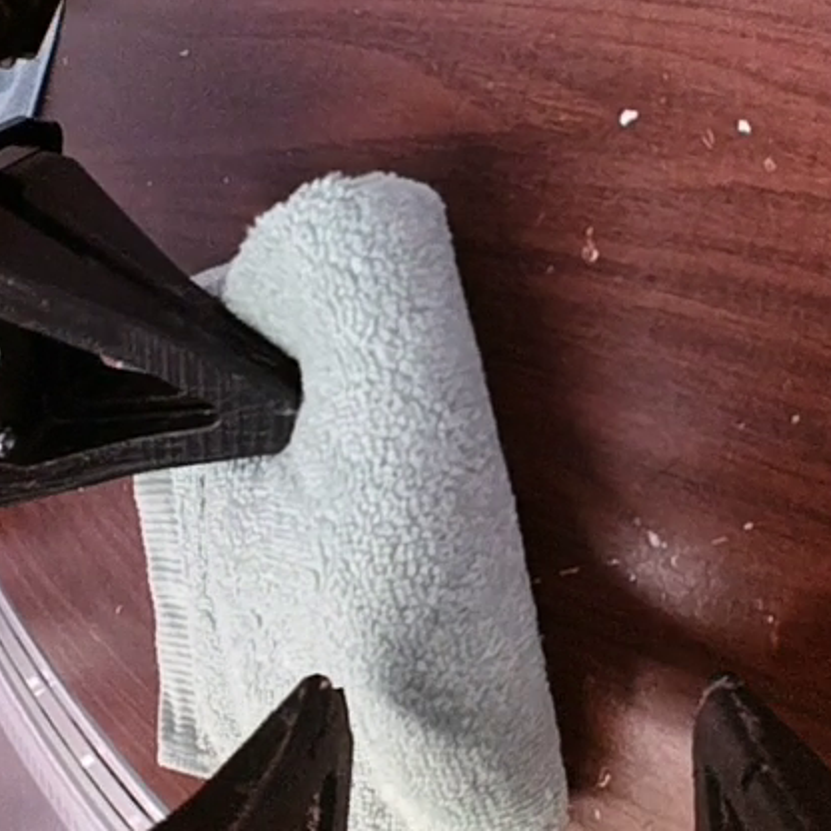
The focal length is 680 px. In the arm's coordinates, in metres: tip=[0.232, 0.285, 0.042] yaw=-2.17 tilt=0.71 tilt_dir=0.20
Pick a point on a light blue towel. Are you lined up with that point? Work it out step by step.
Light blue towel: at (358, 556)
Spot straight below the gripper: (604, 645)
Error right in the image ~ -0.030 m
Error up in the image ~ 0.022 m
Image right, in the arm's axes = (cos(yaw), sin(yaw)) = (cos(-2.17), sin(-2.17)) = (-0.564, -0.826)
Image up, in the arm's axes = (-sin(yaw), cos(yaw)) = (0.826, -0.564)
Move = error right * image right + error up * image up = -0.030 * (-0.564, -0.826) + 0.022 * (0.826, -0.564) = (0.035, 0.012) m
Goal = tip + move = (0.232, 0.285) + (0.035, 0.012) = (0.267, 0.297) m
Length of the move = sqrt(0.035**2 + 0.012**2) = 0.037 m
Lined up (within 0.02 m)? 0.037 >= 0.02, so no
